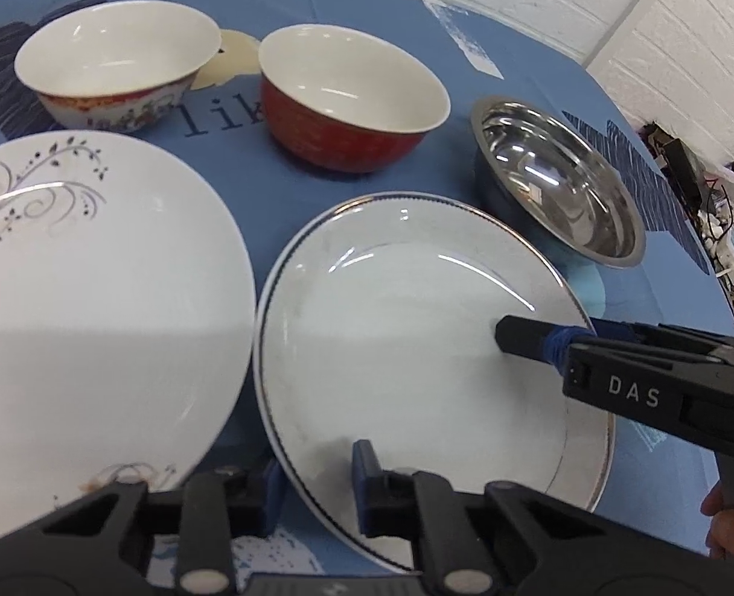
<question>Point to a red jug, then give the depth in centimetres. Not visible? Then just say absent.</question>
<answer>absent</answer>
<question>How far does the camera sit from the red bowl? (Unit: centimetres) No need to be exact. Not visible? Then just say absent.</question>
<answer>27</answer>
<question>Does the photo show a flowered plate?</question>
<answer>yes</answer>
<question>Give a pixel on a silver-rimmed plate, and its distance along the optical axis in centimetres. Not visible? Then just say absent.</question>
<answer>(410, 358), 20 centimeters</answer>
